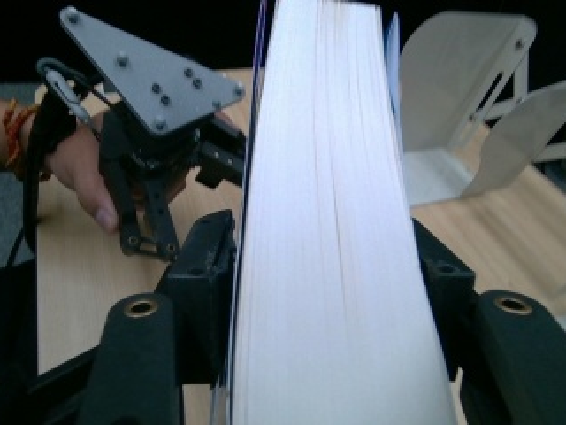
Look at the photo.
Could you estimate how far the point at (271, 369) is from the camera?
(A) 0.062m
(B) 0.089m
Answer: A
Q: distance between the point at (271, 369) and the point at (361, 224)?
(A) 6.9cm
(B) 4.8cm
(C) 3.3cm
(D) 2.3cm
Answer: C
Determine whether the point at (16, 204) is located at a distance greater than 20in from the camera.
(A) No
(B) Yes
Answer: B
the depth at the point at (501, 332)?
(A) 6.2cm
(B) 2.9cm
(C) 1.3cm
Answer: A
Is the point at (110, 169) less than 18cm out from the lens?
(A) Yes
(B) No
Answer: B
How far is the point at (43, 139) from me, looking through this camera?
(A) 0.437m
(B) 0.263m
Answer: B
